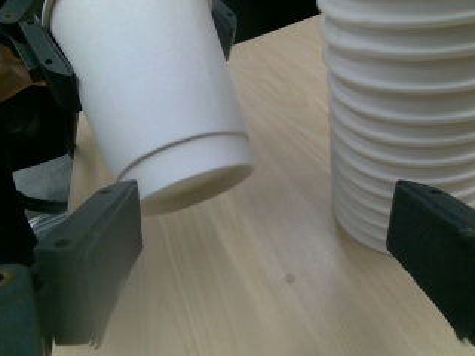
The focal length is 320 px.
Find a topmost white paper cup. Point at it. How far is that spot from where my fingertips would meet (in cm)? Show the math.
Where the fingertips would meet: pixel (261, 196), depth ~ 11.2 cm
Topmost white paper cup: pixel (140, 46), depth ~ 12.1 cm
Forward = object depth - fingertip depth = 12.1 - 11.2 = 0.9 cm
Right of the fingertips ~ -4.5 cm
Down from the fingertips ~ -5.6 cm
Distance = sqrt(forward**2 + right**2 + down**2) = sqrt(0.9**2 + (-4.5)**2 + (-5.6)**2) = 7.2 cm
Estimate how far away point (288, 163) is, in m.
0.273
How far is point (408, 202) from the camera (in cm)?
8.8
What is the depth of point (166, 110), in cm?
12.1
